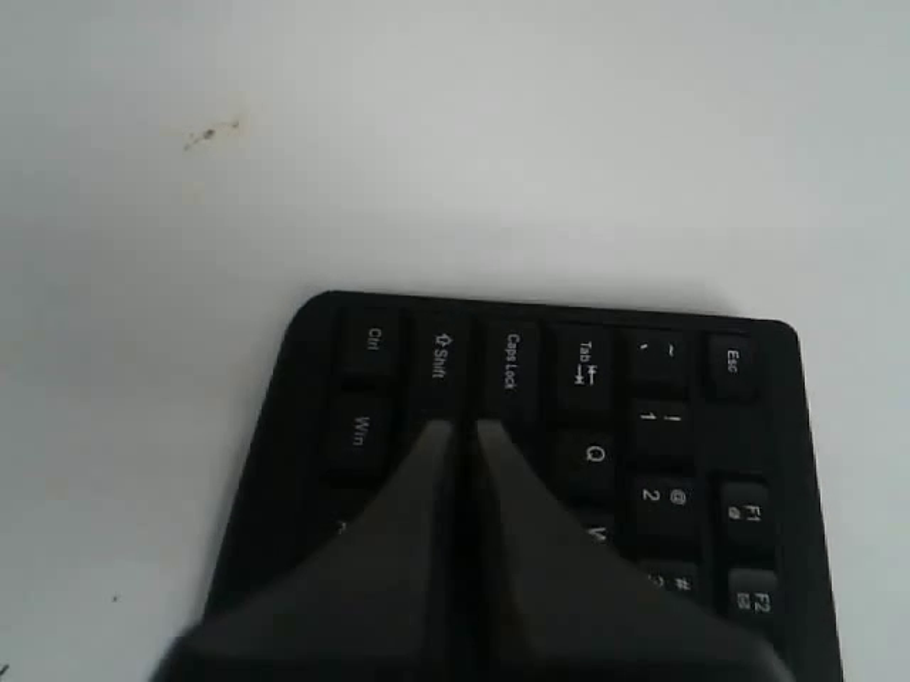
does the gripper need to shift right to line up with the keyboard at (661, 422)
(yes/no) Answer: Yes
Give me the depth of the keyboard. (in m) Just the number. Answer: 0.174
